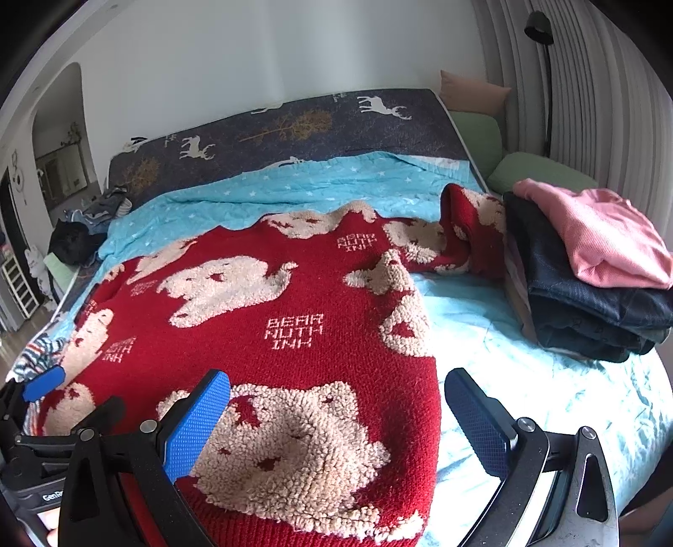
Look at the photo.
farther target (the surface at 210,248, the light blue starred sheet @ 547,379):
the surface at 210,248
distance from the surface at 210,248 to the light blue starred sheet @ 547,379:
55.2 cm
camera range to the surface at 386,376:
18.1 cm
straight-line distance the surface at 386,376 to the surface at 329,73:
151.5 cm
camera proximity the surface at 306,346 vs the surface at 223,389:
the surface at 223,389
the surface at 380,401 / the surface at 306,346 distance:
8.4 cm
the surface at 380,401 distance from lens:
16.4 cm
